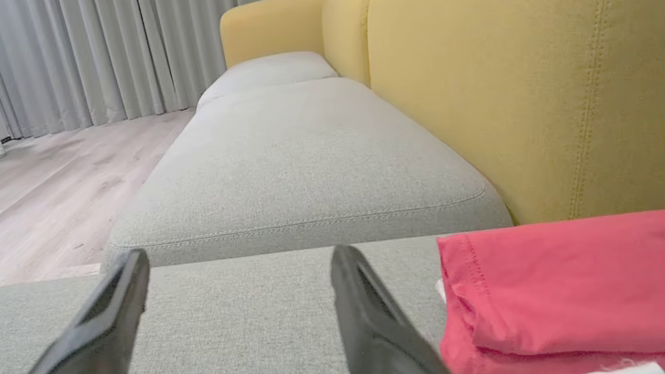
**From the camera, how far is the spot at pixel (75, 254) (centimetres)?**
128 cm

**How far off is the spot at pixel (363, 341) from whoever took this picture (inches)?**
3 in

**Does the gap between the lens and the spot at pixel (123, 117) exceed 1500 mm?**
Yes

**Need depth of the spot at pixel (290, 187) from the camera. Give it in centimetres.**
63 cm

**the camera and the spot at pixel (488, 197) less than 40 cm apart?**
No

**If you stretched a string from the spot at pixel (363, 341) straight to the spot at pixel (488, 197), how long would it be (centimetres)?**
57 cm

